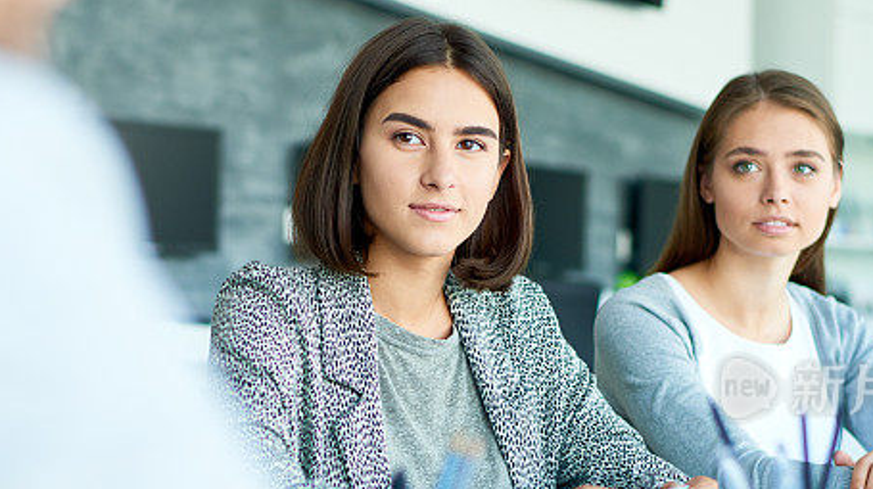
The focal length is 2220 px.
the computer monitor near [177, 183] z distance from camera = 4.58 meters
